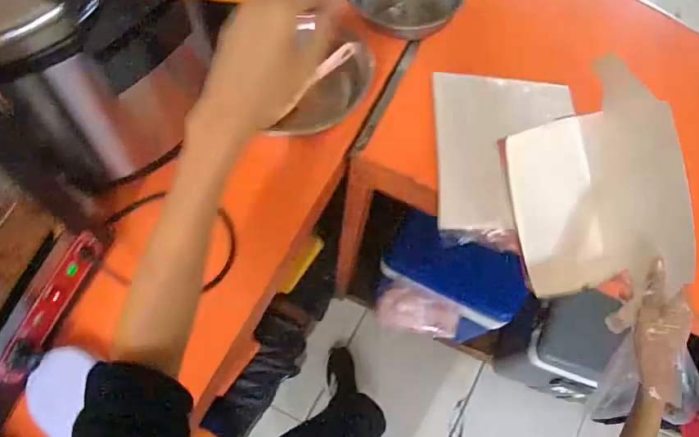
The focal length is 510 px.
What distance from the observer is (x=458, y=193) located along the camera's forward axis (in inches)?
28.59

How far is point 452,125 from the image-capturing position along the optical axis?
75.1cm

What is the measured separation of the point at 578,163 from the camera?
54.6cm

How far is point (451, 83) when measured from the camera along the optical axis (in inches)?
30.98

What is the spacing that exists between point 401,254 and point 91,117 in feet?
2.243

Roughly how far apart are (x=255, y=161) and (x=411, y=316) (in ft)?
1.615

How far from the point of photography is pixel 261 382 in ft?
4.205

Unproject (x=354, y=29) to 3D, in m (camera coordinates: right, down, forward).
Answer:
(0.011, -0.309, 0.785)

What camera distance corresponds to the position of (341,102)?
780 mm

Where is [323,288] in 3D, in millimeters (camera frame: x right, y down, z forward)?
(-74, 201, 1436)

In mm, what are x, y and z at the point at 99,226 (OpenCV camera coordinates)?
(-349, 17, 646)

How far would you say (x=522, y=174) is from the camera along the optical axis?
1.669 feet

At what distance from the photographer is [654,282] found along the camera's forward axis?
0.428 m

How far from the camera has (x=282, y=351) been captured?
1.325m
